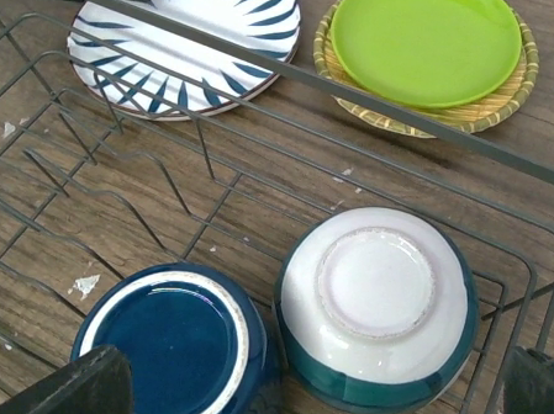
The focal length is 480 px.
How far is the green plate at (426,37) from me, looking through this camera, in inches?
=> around 15.7 in
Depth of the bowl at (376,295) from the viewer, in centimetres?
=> around 22.7 cm
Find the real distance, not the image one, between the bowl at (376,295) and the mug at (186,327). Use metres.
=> around 0.088 m
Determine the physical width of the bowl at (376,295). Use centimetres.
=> around 9.8 cm
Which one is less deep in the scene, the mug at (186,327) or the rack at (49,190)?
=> the mug
